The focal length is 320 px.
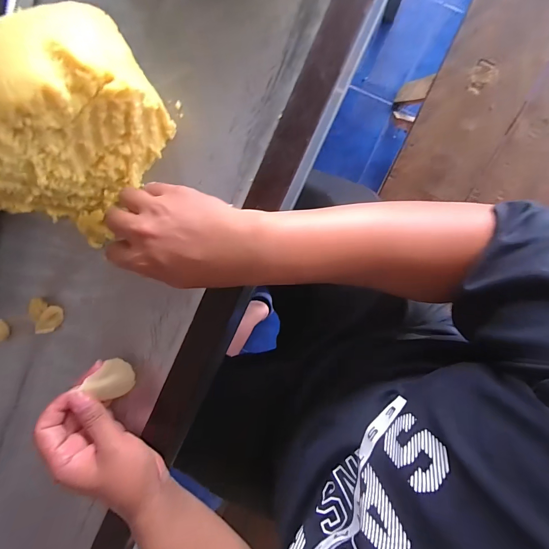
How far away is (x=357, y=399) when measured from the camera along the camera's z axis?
0.349 meters

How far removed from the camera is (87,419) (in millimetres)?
302

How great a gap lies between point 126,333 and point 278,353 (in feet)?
0.784

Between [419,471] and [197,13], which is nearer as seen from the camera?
[419,471]

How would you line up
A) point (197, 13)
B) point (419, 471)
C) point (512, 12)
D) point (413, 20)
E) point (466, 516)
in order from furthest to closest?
1. point (413, 20)
2. point (512, 12)
3. point (197, 13)
4. point (419, 471)
5. point (466, 516)

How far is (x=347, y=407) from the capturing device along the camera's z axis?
34.6cm

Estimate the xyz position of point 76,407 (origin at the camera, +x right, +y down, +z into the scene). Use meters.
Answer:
(-0.186, 0.125, 0.303)

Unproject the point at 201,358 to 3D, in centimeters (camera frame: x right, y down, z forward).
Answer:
(-8.1, 9.4, 36.0)

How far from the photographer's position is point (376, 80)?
1.083 meters

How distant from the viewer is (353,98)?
0.985 m

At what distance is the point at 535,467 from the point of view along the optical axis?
157 millimetres

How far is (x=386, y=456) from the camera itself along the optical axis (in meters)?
0.239

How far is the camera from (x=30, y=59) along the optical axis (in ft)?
0.692

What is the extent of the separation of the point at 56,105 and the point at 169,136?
0.387 ft

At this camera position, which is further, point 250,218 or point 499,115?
point 499,115

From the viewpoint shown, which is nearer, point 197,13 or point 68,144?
point 68,144

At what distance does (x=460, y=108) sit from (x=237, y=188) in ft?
1.409

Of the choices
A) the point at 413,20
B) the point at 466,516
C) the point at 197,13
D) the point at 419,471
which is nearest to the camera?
the point at 466,516

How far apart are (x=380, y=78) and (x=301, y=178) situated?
92.0 cm

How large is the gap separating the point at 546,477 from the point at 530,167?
540 mm

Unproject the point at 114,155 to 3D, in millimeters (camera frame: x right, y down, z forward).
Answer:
(-151, -112, 304)

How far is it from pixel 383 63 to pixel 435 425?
116.7 cm

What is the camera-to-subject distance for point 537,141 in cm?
51.5
